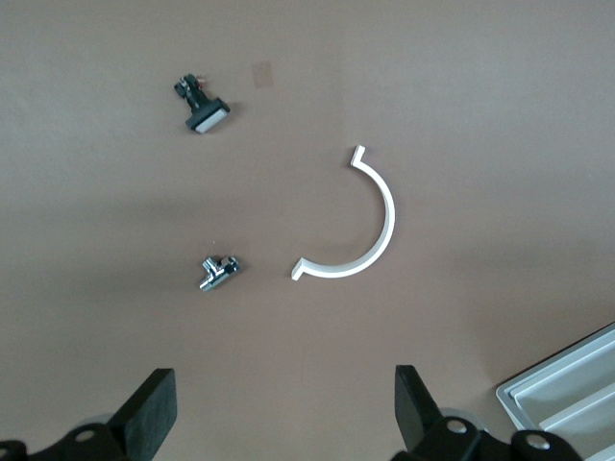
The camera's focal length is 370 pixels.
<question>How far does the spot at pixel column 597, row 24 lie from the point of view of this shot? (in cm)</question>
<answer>45.3 cm.</answer>
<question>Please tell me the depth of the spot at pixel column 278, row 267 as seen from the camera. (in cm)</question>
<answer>51.5 cm.</answer>
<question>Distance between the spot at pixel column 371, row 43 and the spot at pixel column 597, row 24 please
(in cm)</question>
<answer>27.7 cm.</answer>
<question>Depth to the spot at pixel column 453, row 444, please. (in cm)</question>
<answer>9.7 cm.</answer>
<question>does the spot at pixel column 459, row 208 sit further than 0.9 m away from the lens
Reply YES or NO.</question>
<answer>NO.</answer>
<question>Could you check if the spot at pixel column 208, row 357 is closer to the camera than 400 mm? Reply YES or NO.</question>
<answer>NO.</answer>
